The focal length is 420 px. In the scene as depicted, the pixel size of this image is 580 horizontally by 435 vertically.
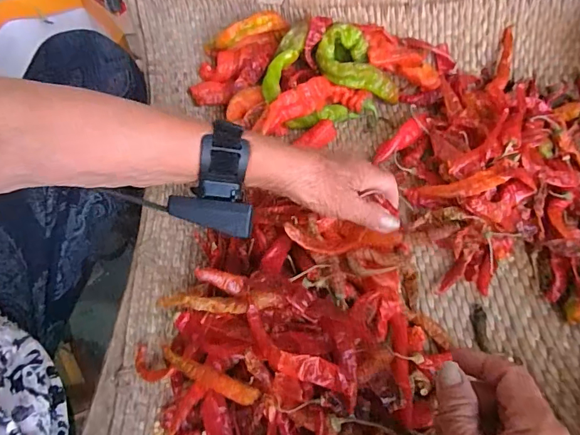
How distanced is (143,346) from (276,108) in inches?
10.67

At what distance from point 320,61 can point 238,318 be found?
1.035 ft

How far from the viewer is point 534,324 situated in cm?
41.0

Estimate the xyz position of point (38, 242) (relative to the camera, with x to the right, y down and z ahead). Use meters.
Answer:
(-0.240, 0.024, 0.405)

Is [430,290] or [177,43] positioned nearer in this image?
[430,290]

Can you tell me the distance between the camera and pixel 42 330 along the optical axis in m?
0.404

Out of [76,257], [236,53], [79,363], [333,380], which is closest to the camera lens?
[333,380]

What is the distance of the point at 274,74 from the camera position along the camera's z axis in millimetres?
475

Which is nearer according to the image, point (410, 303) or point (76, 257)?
point (410, 303)

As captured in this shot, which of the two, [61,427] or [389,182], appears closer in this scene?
[61,427]

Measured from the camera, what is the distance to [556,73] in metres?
0.561

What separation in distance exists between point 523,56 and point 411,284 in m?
0.369

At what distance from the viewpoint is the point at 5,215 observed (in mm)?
391

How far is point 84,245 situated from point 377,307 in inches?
12.51

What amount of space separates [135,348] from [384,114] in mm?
390

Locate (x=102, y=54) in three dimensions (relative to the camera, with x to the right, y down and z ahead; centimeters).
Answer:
(-19.6, -17.1, 44.3)

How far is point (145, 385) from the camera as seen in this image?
0.352m

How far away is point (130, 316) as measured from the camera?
0.379m

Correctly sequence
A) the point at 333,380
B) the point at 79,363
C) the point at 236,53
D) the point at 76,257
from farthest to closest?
the point at 79,363 → the point at 236,53 → the point at 76,257 → the point at 333,380

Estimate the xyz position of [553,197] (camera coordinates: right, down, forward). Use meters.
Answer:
(0.274, -0.021, 0.442)

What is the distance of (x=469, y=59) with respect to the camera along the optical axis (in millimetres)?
561

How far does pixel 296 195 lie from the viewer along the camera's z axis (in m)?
0.346

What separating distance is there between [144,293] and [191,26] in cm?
35.1
